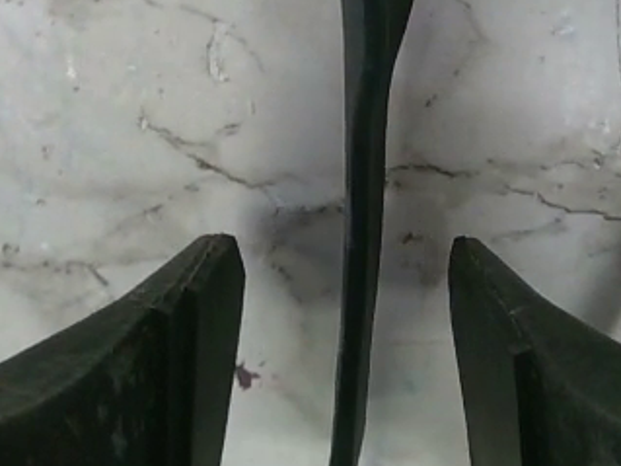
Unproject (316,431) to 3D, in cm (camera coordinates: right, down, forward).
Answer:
(0.2, 4.7, 18.8)

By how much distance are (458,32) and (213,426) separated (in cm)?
8.2

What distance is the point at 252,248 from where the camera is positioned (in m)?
0.168

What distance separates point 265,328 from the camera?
17.7 centimetres

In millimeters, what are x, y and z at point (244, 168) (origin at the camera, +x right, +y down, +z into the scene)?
(-13, -13, 159)

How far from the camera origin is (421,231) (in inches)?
6.32

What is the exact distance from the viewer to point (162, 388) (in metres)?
0.102

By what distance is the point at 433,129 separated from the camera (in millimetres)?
150

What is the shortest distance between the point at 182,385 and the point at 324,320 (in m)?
0.067

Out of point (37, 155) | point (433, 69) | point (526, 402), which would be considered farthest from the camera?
point (37, 155)

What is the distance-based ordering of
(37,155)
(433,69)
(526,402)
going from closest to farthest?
(526,402) < (433,69) < (37,155)

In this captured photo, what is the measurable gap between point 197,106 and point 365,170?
0.037 m

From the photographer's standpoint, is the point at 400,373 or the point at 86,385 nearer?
the point at 86,385

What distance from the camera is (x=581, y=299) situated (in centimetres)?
16.3

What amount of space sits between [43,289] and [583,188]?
121 mm

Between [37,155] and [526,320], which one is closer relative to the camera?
[526,320]

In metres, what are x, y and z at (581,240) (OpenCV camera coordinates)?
(0.057, 0.002, 0.157)

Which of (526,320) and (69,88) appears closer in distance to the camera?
(526,320)

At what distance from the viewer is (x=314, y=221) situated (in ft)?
0.534

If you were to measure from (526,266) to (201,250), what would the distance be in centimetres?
6.9

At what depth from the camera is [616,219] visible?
15.3cm

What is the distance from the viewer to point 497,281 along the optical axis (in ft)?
0.373

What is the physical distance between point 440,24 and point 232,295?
0.064 m
